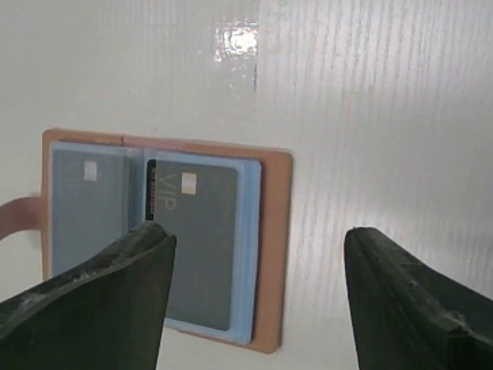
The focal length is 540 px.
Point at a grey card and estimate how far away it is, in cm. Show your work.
Position in the image: (192, 196)
Opposite edges: (187, 322), (192, 164)
Span in the image = √((192 − 187)² + (322 − 164)²) = 158 px
Actual span ≈ 8.5 cm
Depth = focal length × actual span ÷ span in the image = 540 × 8.5 ÷ 158 = 29.1 cm
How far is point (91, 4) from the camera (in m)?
0.301
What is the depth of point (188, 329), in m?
0.290
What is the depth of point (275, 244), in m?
0.268
